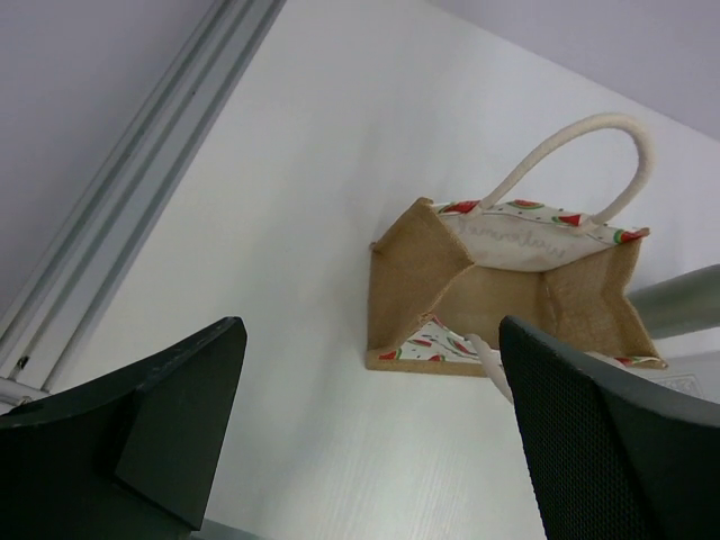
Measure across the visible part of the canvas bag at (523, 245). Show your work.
Real span ~ 25.6 cm
Endpoints: (371, 251), (640, 241)
Span in the image = sqrt((640 - 371)**2 + (251 - 241)**2) = 269 px
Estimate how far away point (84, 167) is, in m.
0.458
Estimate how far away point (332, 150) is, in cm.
52.7
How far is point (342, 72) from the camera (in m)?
0.567
